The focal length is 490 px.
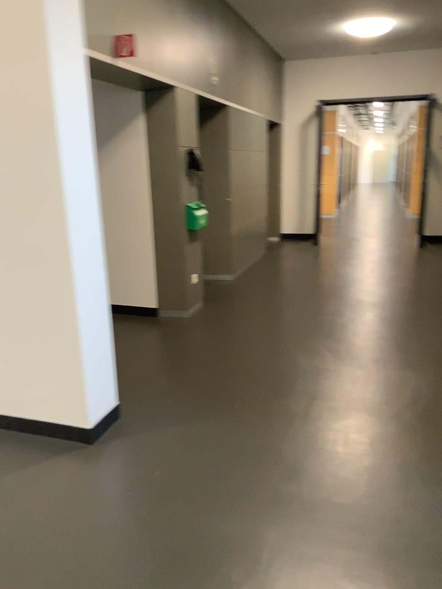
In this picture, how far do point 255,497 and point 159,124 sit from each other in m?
3.28

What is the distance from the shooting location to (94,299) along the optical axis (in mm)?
2617

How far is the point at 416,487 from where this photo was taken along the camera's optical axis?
2215 mm

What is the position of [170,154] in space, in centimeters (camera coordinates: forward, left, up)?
(440, 46, 125)

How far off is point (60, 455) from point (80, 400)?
0.97 ft

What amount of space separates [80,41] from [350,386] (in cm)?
252

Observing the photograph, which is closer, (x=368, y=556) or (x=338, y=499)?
(x=368, y=556)

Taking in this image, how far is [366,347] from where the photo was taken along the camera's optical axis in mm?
3850

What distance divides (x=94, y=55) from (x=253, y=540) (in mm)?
2840

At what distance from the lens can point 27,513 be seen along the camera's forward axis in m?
2.11

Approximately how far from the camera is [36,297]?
98.6 inches

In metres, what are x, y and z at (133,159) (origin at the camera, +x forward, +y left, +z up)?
(4.47, 0.81, 1.23)

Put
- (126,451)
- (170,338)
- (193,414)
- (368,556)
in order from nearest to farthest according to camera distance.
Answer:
(368,556), (126,451), (193,414), (170,338)

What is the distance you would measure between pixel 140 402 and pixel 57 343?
2.49ft

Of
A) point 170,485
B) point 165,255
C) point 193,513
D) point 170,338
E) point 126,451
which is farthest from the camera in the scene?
point 165,255

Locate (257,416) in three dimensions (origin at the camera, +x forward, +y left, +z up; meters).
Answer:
(2.86, -0.21, -0.72)

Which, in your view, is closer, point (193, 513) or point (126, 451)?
point (193, 513)

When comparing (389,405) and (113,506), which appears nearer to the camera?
(113,506)

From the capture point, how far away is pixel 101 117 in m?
4.37

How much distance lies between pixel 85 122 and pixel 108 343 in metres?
1.21

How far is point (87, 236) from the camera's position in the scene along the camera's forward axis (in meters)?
2.52

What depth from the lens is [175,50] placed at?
13.6 ft

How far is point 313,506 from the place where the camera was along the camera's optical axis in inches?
82.8
